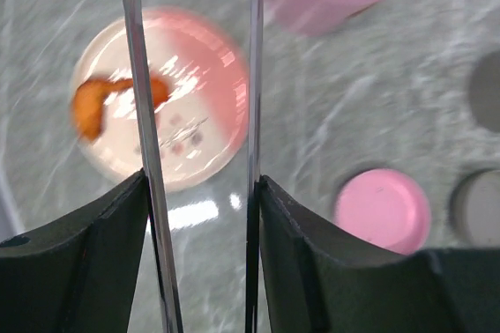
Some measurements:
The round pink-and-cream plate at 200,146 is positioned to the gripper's left.
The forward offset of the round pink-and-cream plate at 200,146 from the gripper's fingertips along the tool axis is 17.6 cm.
